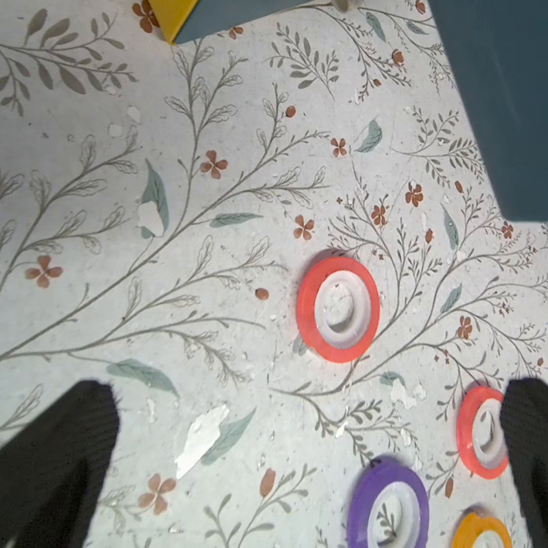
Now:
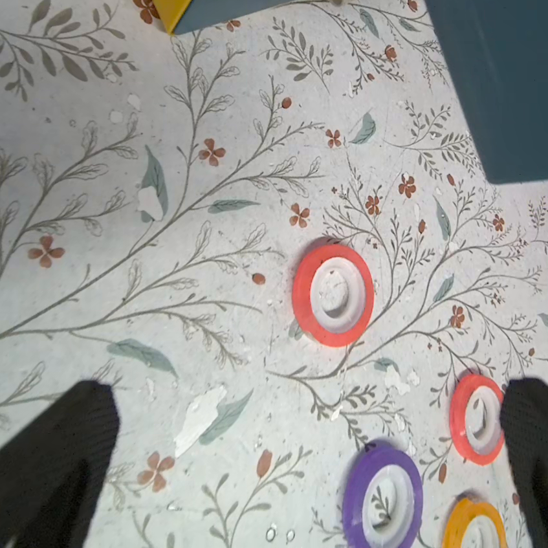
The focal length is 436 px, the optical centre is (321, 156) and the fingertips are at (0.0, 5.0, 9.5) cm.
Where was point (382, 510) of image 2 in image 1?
[387, 527]
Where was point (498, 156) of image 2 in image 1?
[515, 196]
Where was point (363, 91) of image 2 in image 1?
[369, 97]
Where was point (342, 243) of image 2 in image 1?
[347, 255]
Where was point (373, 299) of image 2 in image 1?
[379, 311]
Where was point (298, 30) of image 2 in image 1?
[303, 36]
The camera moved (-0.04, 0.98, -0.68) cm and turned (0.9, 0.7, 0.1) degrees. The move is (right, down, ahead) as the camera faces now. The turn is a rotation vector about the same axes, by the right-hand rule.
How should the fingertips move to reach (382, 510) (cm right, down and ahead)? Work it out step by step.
Match in image 1: (387, 527)
Lens distortion: small
Without the rotation = (387, 527) rotated by (-0.9, -0.7, -0.1) degrees = (383, 538)
Parallax in y = 538 - 510 = 28 px
Pixels from centre = 538 - 156 = 382 px
Depth = (focal length × move down - pixels from centre × move ahead) / parallax = (436 × 0.98 - 382 × (-0.68)) / 28 = (427.28 - (-259.76)) / 28 = 687.04 / 28 = 24.5 cm
Right of the camera ≈ 3.5 cm
Down from the camera ≈ 18.7 cm
From the fingertips = (right, down, depth) - fingertips = (3.5, 18.7, 24.5) - (0.0, 5.0, 9.5) = (3.5, 13.7, 15.0) cm
Would closing now pinch that exact spot? no
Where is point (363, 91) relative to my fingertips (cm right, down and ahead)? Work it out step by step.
Match in image 1: (369, 97)
Lens distortion: small
Without the rotation = (369, 97) rotated by (-0.9, -0.7, -0.1) degrees = (363, 104)
Parallax in y = 104 - 91 = 13 px
Pixels from centre = 104 - 156 = -52 px
Depth = (focal length × move down - pixels from centre × move ahead) / parallax = (436 × 0.98 - (-52) × (-0.68)) / 13 = (427.28 - 35.36) / 13 = 391.92 / 13 = 30.1 cm
Right of the camera ≈ 2.9 cm
Down from the camera ≈ -4.2 cm
From the fingertips = (right, down, depth) - fingertips = (2.9, -4.2, 30.1) - (0.0, 5.0, 9.5) = (2.9, -9.2, 20.6) cm
Would closing now pinch that exact spot? no
